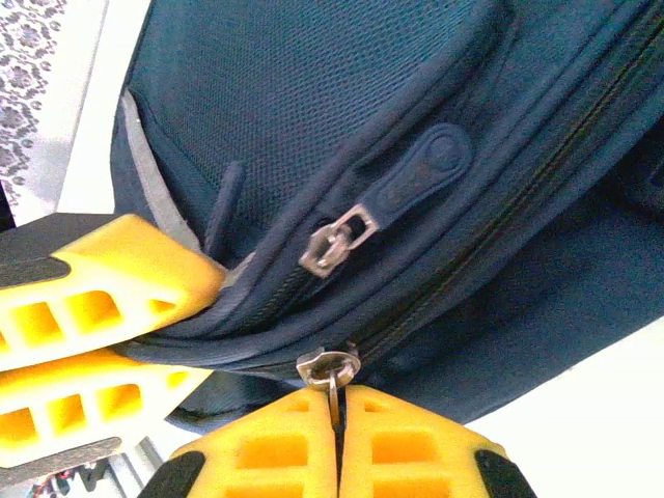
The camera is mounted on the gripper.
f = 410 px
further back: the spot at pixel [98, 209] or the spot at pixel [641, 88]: The spot at pixel [98, 209].
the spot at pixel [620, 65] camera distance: 88 millimetres.
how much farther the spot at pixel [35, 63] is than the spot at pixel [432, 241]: 499 millimetres.
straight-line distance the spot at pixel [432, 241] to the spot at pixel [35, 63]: 736 millimetres.
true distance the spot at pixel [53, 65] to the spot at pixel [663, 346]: 785 millimetres.
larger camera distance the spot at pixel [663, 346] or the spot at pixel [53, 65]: The spot at pixel [53, 65].
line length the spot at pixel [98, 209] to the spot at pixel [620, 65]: 561 millimetres.
